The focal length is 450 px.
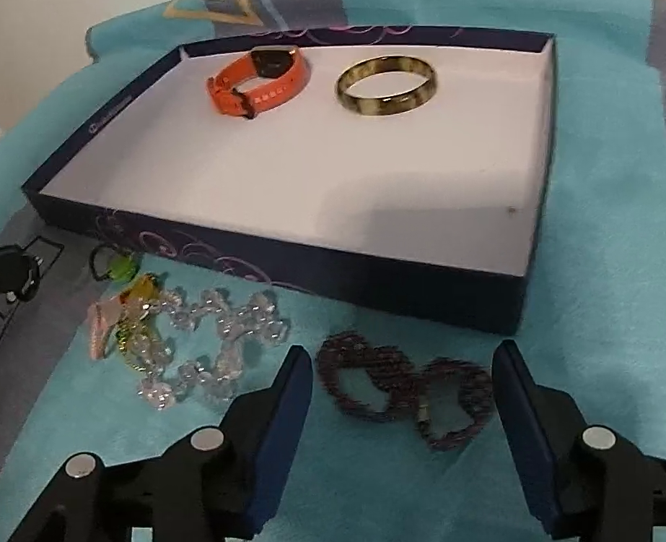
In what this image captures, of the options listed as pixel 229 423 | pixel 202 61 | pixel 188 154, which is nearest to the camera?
pixel 229 423

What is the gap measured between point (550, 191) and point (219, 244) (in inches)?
5.57

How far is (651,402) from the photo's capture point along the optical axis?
10.9 cm

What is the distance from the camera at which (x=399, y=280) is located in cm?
13.8

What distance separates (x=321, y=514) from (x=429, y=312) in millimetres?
75

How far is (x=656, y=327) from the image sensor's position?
0.405 ft

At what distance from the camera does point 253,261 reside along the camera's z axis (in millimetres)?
168

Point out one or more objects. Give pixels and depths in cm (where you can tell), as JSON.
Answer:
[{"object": "dark beaded bracelet", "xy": [404, 388]}, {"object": "cloth", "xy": [612, 251], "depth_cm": 14.8}]

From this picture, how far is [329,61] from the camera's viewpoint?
28.4 cm

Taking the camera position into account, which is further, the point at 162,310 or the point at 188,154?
the point at 188,154

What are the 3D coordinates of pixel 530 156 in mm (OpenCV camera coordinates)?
(94, -55, 191)

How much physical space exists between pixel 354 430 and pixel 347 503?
2.4 cm

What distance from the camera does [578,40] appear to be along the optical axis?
0.856 ft

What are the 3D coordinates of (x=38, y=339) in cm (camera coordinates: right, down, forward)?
(-15.8, 3.8, 19.5)

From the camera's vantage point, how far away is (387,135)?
0.224 m

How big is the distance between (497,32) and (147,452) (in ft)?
0.917

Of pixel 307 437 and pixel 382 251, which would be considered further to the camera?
pixel 382 251

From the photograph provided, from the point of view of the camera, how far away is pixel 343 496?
0.398 ft
